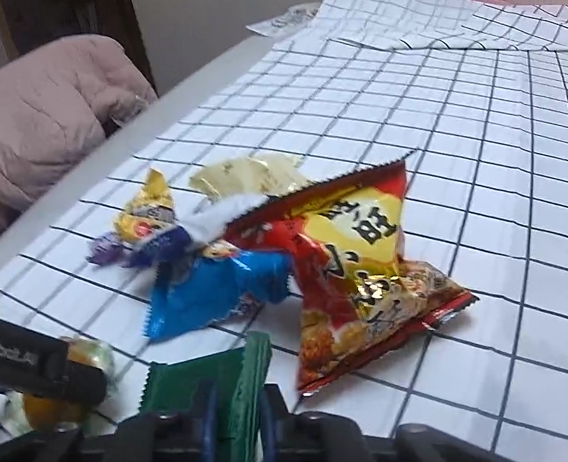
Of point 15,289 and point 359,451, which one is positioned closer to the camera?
point 359,451

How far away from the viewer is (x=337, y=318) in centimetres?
20.4

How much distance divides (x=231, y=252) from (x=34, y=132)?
0.782m

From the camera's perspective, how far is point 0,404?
22.2cm

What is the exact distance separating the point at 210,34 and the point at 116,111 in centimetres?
34.4

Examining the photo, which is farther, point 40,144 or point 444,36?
point 40,144

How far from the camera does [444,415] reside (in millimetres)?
195

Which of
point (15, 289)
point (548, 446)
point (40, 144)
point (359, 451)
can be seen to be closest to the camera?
point (359, 451)

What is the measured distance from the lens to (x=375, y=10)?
0.759 metres

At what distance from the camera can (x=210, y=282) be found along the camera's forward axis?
245mm

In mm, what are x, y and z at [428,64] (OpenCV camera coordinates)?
(190, -221, 565)

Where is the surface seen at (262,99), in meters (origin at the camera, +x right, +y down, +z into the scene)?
(-0.023, -0.150, 0.517)

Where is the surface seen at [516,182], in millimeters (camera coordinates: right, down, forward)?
(184, -42, 336)

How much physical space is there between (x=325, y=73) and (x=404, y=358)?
0.430 metres

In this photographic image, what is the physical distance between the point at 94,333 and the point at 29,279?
0.095m

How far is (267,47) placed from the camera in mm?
695

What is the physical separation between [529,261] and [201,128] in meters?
0.341

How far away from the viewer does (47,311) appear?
0.280 metres

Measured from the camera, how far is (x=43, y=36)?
2.956m

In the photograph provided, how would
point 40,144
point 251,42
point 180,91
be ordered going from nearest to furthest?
point 180,91 < point 251,42 < point 40,144

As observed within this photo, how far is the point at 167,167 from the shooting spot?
416mm

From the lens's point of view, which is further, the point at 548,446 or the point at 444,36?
the point at 444,36

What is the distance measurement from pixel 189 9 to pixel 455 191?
102.6 cm
